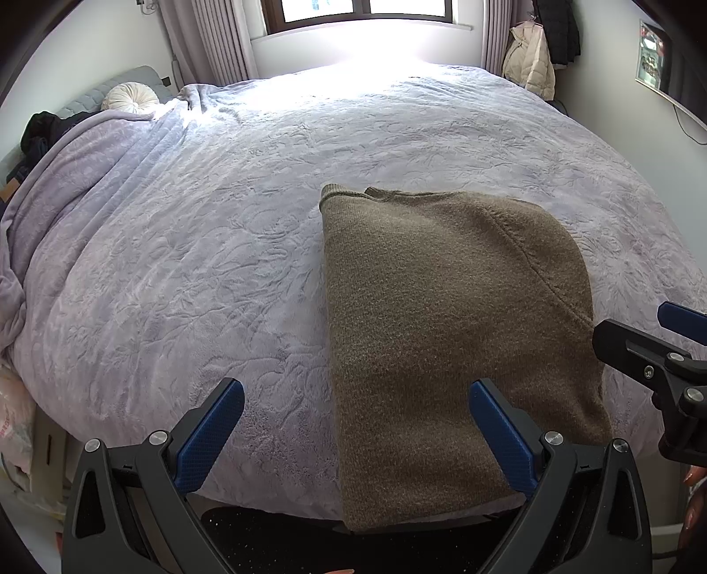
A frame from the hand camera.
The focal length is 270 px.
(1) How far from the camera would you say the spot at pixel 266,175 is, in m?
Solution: About 0.332 m.
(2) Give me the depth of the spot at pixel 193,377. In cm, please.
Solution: About 16.6 cm.
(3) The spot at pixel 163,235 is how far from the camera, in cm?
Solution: About 28.5 cm.
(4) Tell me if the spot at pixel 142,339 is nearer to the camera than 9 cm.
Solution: No.
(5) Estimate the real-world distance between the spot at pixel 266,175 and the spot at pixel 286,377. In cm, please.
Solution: About 28.4 cm.
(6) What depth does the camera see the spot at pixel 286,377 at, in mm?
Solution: About 175 mm.
